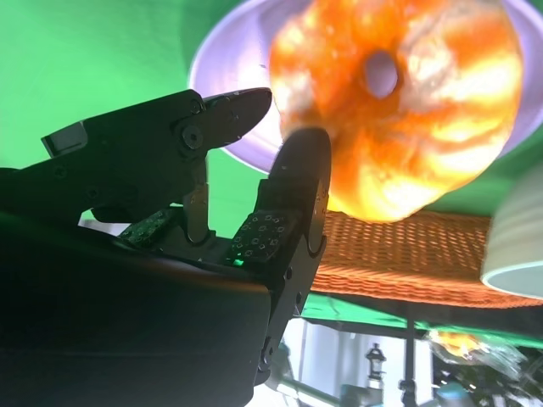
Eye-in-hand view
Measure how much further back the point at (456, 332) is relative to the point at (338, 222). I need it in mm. 584 millimeters
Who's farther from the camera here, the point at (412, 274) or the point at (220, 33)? the point at (412, 274)
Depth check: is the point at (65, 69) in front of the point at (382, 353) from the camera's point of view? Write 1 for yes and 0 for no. 1
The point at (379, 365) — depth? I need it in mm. 1440 millimeters
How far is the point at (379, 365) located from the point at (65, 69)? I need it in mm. 1584 millimeters
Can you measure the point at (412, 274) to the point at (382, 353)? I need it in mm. 1337 millimeters
